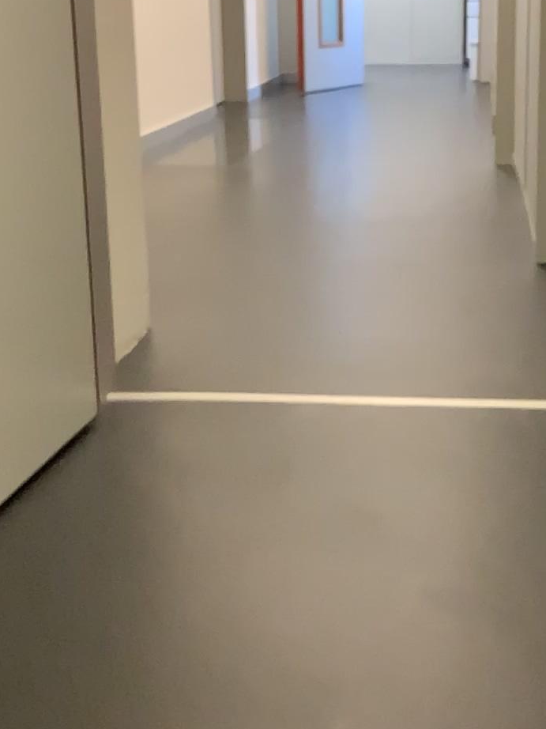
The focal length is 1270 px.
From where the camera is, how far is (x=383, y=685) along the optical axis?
135cm

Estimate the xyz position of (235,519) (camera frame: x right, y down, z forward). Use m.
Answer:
(-0.05, 0.21, 1.80)

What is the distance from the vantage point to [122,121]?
2.52 metres

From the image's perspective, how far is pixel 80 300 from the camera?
218 cm

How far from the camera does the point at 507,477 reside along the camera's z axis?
1908 mm

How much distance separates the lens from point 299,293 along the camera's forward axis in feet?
10.1

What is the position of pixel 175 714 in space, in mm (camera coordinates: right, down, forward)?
(-97, 354, 1321)

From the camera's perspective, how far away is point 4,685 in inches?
54.8

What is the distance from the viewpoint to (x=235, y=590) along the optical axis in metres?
1.59

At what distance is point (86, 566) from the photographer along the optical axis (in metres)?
1.66

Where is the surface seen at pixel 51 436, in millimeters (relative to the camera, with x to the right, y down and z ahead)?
(-345, 111, 2031)

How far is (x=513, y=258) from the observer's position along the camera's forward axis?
3.42 m
